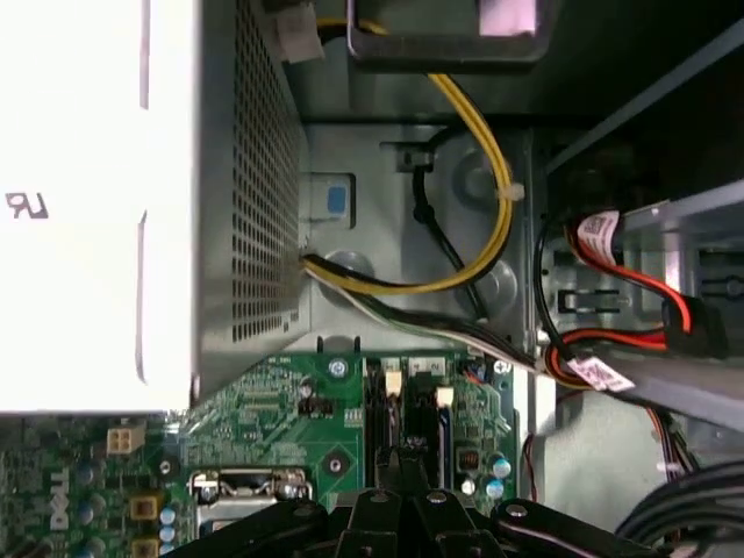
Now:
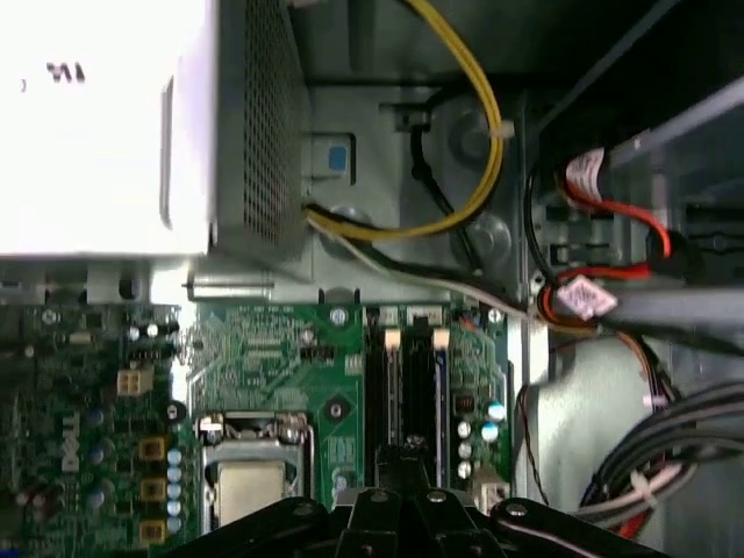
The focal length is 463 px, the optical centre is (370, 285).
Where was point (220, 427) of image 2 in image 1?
[215, 483]
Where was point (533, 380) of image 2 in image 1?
[539, 430]
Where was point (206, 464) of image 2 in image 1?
[200, 523]
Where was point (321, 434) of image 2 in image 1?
[320, 489]
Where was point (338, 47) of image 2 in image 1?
[337, 90]
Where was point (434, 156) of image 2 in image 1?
[436, 196]
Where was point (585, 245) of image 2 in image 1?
[594, 291]
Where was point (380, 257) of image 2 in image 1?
[381, 308]
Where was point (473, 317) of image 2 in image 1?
[478, 370]
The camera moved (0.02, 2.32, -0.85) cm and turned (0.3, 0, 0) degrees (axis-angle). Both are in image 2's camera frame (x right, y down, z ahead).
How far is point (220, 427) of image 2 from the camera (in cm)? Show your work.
In image 1: (215, 483)
Lens distortion: small
Without the rotation = (215, 483) rotated by (-0.3, 0, 0) degrees = (215, 486)
Parallax in y = 486 − 427 = 59 px
Pixels from centre = 486 − 285 = 201 px
Depth = (focal length × move down − pixels from centre × move ahead) ÷ parallax = (463 × 2.32 − 201 × (-0.85)) ÷ 59 = (1074.16 − (-170.85)) ÷ 59 = 1245.01 ÷ 59 = 21.1 cm
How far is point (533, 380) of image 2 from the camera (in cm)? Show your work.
In image 1: (539, 430)
Lens distortion: small
Without the rotation = (539, 430) rotated by (-0.3, 0, 0) degrees = (539, 433)
Parallax in y = 433 − 380 = 53 px
Pixels from centre = 433 − 285 = 148 px
Depth = (focal length × move down − pixels from centre × move ahead) ÷ parallax = (463 × 2.32 − 148 × (-0.85)) ÷ 53 = (1074.16 − (-125.8)) ÷ 53 = 1199.96 ÷ 53 = 22.6 cm
